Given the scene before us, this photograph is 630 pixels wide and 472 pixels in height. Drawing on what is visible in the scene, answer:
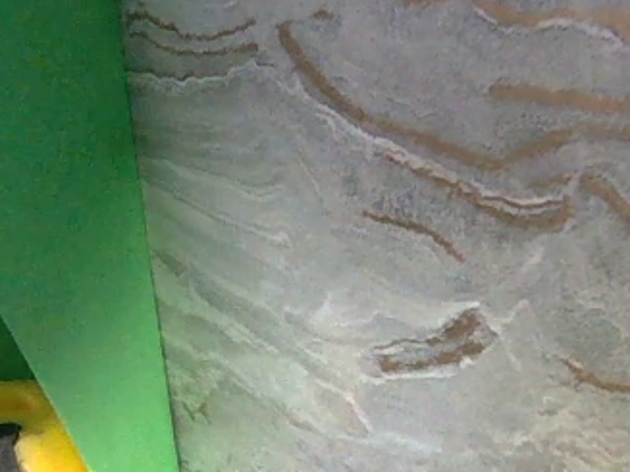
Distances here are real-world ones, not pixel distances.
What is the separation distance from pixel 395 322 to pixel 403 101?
0.031 metres

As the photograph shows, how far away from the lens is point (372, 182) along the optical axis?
101 millimetres

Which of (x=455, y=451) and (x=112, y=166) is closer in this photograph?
(x=455, y=451)

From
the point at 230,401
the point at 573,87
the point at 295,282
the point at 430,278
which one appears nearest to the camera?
the point at 573,87

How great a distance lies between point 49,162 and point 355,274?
0.062 m

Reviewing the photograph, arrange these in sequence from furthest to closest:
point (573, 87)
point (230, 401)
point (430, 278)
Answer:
point (230, 401) → point (430, 278) → point (573, 87)

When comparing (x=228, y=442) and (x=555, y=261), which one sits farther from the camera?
(x=228, y=442)

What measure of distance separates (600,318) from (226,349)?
0.285ft

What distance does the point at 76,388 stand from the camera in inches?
5.85

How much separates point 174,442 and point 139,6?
97mm

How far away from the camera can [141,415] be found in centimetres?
16.7

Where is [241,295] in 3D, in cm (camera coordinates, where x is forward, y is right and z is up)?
(13.8, -1.3, -1.1)

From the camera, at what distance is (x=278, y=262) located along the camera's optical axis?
125 mm

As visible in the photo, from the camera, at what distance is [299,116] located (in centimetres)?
11.1

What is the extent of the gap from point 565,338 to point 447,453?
3.0cm

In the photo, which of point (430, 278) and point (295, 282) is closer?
point (430, 278)

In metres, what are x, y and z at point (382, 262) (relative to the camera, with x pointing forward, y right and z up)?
(0.104, 0.009, -0.004)

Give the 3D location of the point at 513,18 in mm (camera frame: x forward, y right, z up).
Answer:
(77, 21, 23)

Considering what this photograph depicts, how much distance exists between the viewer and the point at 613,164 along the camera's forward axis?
0.234ft

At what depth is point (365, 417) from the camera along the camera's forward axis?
0.116 meters

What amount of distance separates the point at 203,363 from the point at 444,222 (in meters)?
0.081

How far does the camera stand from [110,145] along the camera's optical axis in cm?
15.2

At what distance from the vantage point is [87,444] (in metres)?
0.152
